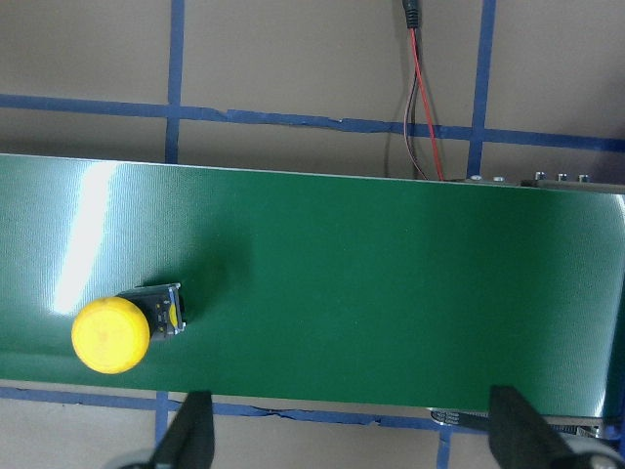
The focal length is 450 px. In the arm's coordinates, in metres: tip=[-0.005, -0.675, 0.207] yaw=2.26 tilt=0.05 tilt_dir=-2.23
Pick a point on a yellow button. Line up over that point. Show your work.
Yellow button: at (111, 329)
Spot straight below the gripper: (336, 315)
Offset right in the image ≈ -0.125 m
Offset up in the image ≈ 0.006 m, after correcting for the viewing angle (in raw pixels, the point is below the landing spot)
Image right, in the arm's axes = (cos(yaw), sin(yaw)) = (cos(2.26), sin(2.26)) = (-0.636, 0.772)
Image up, in the arm's axes = (-sin(yaw), cos(yaw)) = (-0.772, -0.636)
Move = offset right * image right + offset up * image up = -0.125 * (-0.636, 0.772) + 0.006 * (-0.772, -0.636) = (0.075, -0.100) m
New position = tip + move = (-0.005, -0.675) + (0.075, -0.100) = (0.070, -0.775) m
Length of the move = sqrt(0.075^2 + (-0.100)^2) = 0.125 m
Already lined up (within 0.02 m)? 0.125 >= 0.02, so no
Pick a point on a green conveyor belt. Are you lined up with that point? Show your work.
Green conveyor belt: at (333, 288)
Spot straight below the gripper: (336, 315)
Offset right in the image ≈ -0.002 m
Offset up in the image ≈ 0.018 m
Image right, in the arm's axes = (cos(yaw), sin(yaw)) = (cos(2.26), sin(2.26)) = (-0.636, 0.772)
Image up, in the arm's axes = (-sin(yaw), cos(yaw)) = (-0.772, -0.636)
Move = offset right * image right + offset up * image up = -0.002 * (-0.636, 0.772) + 0.018 * (-0.772, -0.636) = (-0.013, -0.013) m
New position = tip + move = (-0.005, -0.675) + (-0.013, -0.013) = (-0.018, -0.688) m
Length of the move = sqrt((-0.013)^2 + (-0.013)^2) = 0.018 m
Lined up (within 0.02 m)? 0.018 < 0.02, so yes
